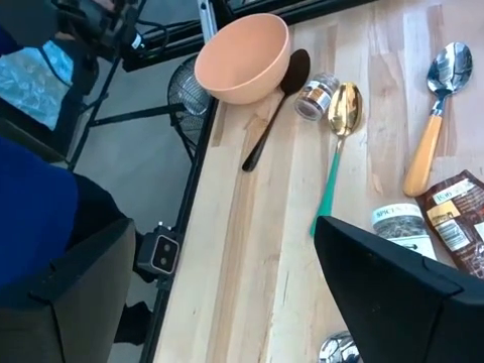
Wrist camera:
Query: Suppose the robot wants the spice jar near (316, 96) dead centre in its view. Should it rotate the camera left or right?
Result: Right
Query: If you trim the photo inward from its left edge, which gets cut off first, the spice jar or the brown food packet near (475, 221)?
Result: The spice jar
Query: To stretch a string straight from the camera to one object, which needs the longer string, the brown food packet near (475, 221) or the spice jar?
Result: The spice jar
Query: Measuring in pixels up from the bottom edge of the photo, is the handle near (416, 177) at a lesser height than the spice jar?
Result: Yes
